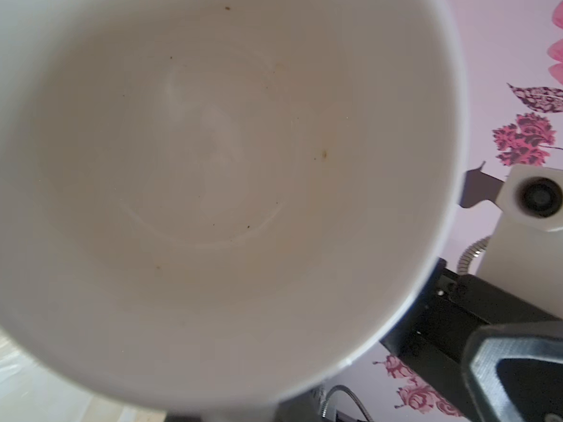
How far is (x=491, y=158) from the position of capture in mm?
610

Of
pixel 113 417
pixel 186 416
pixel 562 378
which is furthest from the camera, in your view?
pixel 562 378

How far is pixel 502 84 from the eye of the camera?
0.580 metres

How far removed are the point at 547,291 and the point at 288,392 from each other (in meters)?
0.209

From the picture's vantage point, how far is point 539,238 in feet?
0.689

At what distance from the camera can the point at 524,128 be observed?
584 millimetres

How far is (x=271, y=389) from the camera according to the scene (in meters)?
0.063

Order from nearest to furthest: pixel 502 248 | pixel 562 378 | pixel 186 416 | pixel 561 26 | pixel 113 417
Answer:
1. pixel 186 416
2. pixel 113 417
3. pixel 562 378
4. pixel 502 248
5. pixel 561 26

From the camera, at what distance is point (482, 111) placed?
598 mm

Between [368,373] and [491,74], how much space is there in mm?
607

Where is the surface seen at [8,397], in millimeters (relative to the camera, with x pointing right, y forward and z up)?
(-93, 103, -59)

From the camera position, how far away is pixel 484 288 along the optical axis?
21.4 centimetres

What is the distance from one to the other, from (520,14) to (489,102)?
0.437 ft

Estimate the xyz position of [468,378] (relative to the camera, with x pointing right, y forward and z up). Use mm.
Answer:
(74, 150, -62)

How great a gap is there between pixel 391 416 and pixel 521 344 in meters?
0.730

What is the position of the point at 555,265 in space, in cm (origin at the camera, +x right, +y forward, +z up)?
(15.0, 20.7, -2.7)

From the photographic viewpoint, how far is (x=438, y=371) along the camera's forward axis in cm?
21.2

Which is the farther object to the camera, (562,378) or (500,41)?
(500,41)

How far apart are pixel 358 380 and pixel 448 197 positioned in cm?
81.8

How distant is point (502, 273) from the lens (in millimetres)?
227

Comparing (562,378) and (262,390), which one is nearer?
(262,390)

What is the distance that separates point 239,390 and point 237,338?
0.036ft

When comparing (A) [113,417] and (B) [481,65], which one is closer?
(A) [113,417]
